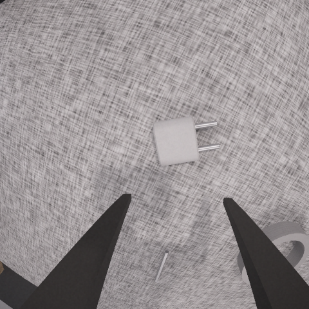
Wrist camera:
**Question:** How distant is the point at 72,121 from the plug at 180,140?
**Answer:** Close to 10.3 cm.

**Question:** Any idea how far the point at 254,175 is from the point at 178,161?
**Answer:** I get 7.9 cm.

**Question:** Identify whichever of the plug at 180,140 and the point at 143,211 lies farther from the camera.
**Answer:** Looks like the point at 143,211.

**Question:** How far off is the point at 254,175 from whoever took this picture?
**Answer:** The point at 254,175 sits about 16.2 cm away.

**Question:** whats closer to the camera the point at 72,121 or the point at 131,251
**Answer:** The point at 72,121 is in front.

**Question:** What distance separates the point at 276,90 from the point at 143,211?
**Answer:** 17.3 cm

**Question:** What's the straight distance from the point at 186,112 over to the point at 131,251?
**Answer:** That's roughly 17.0 cm.

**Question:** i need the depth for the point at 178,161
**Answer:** That's 14.8 cm.

